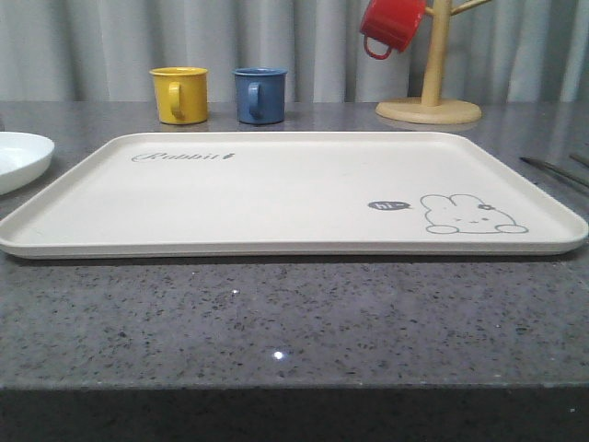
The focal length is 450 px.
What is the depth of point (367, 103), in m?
0.79
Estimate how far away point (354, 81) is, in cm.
81.8
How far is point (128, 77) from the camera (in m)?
0.76
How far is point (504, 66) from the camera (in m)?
0.82
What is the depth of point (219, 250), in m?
0.27
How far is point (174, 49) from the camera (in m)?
0.81
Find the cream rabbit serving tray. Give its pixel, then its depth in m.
(502, 207), 0.347 m
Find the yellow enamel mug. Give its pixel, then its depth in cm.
(182, 92), 59.0 cm
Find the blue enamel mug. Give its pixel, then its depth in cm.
(260, 91), 59.3 cm
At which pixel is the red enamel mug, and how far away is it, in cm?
(397, 24), 60.9 cm
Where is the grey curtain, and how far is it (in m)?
(502, 51), 0.811 m
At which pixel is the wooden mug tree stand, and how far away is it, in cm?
(431, 108), 66.7 cm
